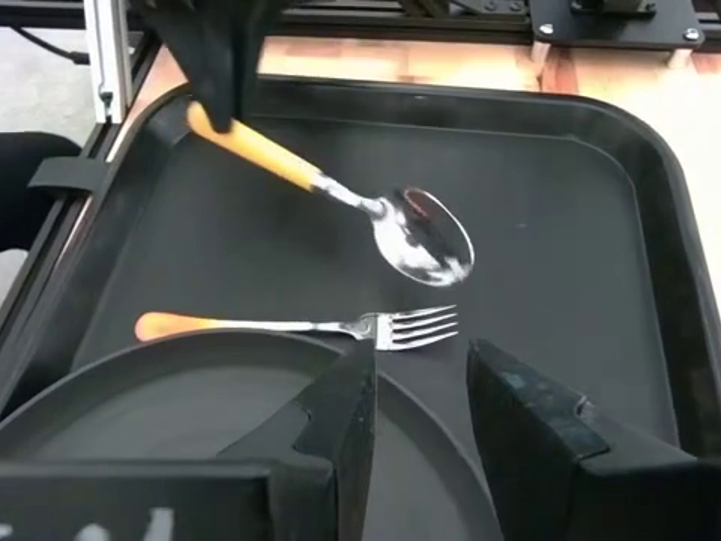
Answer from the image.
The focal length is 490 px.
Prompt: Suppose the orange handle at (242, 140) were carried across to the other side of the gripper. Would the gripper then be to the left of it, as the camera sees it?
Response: Yes.

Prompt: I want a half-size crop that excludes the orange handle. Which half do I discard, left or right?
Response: Left.

